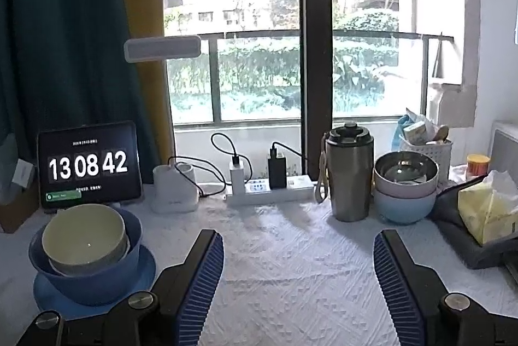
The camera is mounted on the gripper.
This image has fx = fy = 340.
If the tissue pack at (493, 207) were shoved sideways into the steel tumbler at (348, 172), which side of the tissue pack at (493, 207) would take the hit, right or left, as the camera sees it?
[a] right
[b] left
b
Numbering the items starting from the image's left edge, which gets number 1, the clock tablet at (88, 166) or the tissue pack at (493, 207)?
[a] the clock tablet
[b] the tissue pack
a
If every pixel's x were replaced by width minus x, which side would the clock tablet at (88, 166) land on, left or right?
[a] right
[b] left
a
